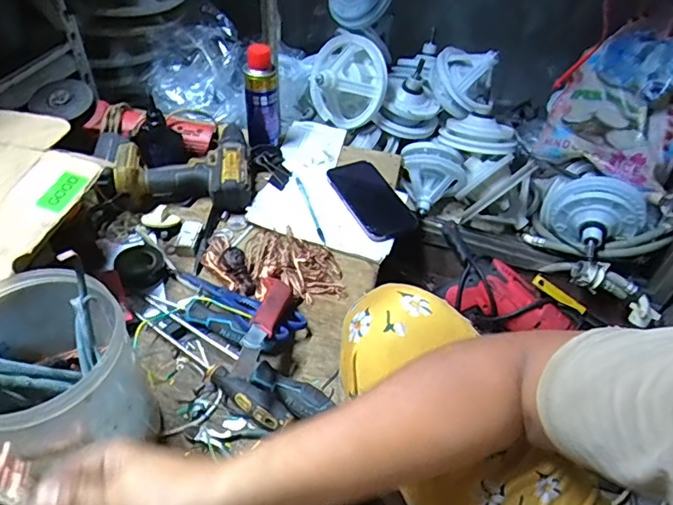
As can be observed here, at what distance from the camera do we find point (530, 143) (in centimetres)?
98.7

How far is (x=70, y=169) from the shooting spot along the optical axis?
1.726ft

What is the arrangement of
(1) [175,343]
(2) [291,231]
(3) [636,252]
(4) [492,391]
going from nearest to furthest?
1. (4) [492,391]
2. (1) [175,343]
3. (2) [291,231]
4. (3) [636,252]

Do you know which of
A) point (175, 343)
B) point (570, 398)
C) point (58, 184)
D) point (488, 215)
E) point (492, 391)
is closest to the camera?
point (570, 398)

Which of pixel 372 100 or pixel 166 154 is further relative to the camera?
pixel 372 100

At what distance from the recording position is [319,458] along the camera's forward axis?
0.31 meters

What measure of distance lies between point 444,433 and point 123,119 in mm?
713

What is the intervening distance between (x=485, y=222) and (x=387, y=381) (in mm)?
666

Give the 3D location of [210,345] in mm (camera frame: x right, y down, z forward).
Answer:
(-145, 107, 581)

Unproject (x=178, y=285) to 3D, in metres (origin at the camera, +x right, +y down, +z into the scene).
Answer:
(-0.204, 0.042, 0.649)

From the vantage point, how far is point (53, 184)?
1.686 ft

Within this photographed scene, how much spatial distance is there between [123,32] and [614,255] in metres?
1.01

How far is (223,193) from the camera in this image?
2.338ft

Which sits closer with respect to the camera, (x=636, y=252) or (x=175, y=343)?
(x=175, y=343)

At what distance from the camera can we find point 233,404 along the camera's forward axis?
0.54 meters

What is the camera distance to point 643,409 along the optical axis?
258mm

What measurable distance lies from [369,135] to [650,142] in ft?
1.56

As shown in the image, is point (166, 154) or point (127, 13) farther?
point (127, 13)

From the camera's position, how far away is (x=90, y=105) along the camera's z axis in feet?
2.59

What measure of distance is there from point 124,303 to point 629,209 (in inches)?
30.54

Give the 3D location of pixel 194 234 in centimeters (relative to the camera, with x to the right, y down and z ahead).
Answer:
(-19.5, -2.5, 69.1)

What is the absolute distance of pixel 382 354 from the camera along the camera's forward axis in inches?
16.51

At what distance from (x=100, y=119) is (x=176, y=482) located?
0.66m
